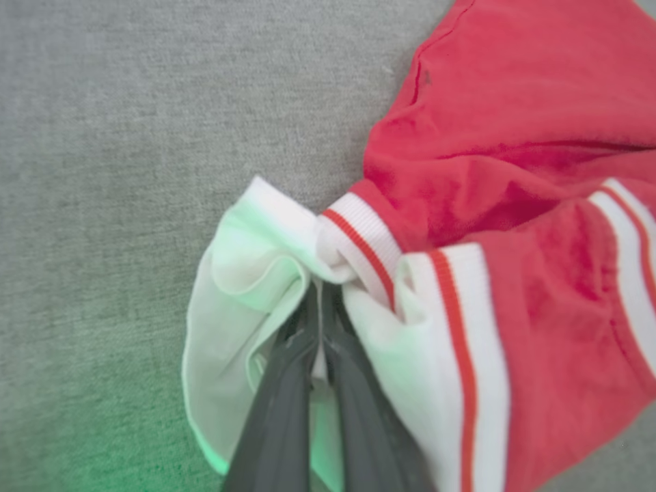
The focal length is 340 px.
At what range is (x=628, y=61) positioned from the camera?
202 mm

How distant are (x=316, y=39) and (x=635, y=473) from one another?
0.744 ft

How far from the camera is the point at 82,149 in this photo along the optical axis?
0.11 metres

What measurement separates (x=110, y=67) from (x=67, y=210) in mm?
63

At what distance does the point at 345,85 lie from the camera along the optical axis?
0.15 metres

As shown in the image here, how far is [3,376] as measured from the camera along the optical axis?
0.09 meters

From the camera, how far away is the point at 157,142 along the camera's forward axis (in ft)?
0.39

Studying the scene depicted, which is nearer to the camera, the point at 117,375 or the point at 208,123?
the point at 117,375

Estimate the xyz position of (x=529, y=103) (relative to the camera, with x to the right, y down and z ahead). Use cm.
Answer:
(9.7, -6.9, 16.0)

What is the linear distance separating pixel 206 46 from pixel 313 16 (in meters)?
0.06

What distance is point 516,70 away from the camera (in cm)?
17.1

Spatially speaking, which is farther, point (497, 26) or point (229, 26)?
point (497, 26)

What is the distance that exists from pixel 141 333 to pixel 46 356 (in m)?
0.03

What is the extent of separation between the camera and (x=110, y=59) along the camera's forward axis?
12.9 cm

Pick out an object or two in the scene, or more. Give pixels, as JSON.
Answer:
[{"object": "garment", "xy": [542, 206]}]

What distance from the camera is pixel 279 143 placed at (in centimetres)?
12.9

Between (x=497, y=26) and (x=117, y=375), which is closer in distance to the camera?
(x=117, y=375)

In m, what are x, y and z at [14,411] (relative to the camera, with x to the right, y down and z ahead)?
(-0.085, 0.045, 0.087)
